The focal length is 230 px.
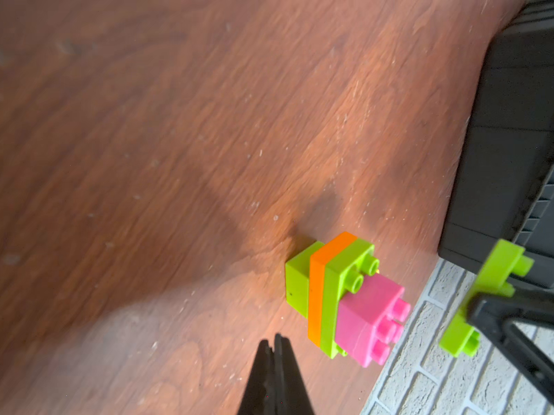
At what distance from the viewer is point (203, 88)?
0.081 metres

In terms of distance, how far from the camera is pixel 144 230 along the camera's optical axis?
0.081 m

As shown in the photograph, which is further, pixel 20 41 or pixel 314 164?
pixel 314 164

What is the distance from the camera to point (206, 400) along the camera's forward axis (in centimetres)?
13.0

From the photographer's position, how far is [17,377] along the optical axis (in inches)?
2.67

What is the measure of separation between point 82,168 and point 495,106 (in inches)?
16.85

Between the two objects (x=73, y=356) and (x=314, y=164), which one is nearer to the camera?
(x=73, y=356)

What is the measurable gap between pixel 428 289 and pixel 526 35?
0.509 metres

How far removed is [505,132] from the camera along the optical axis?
310 millimetres

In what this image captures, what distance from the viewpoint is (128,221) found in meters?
0.077

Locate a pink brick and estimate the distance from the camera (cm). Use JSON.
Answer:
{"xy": [365, 315], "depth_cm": 11.4}

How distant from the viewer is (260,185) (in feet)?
0.363

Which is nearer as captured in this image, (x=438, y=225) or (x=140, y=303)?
(x=140, y=303)

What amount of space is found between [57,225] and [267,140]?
3.05 inches

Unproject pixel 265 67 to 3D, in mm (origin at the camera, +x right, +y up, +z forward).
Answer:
(-5, 52, 95)

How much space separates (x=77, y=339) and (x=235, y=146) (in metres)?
0.084

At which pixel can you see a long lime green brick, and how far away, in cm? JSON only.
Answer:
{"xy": [495, 268], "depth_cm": 14.2}

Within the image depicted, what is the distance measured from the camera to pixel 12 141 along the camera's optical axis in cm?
5.5

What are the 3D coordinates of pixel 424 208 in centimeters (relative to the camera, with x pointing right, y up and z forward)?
(20.7, -0.2, 32.8)
